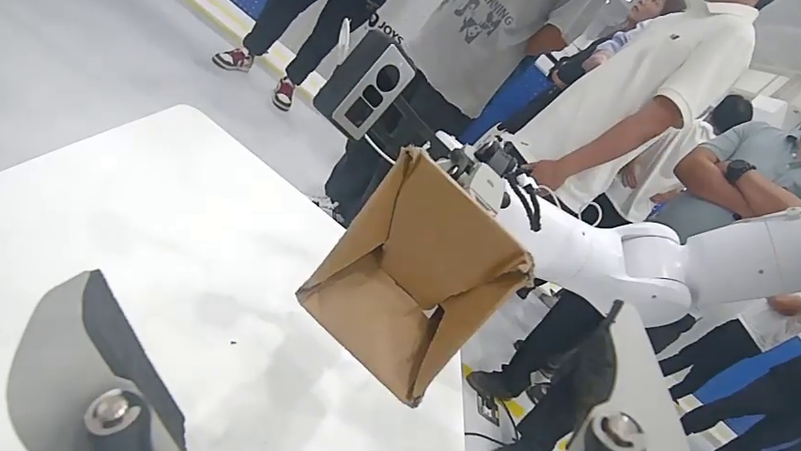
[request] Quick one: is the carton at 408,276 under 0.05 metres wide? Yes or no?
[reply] no
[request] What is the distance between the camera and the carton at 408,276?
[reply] About 21.8 centimetres.
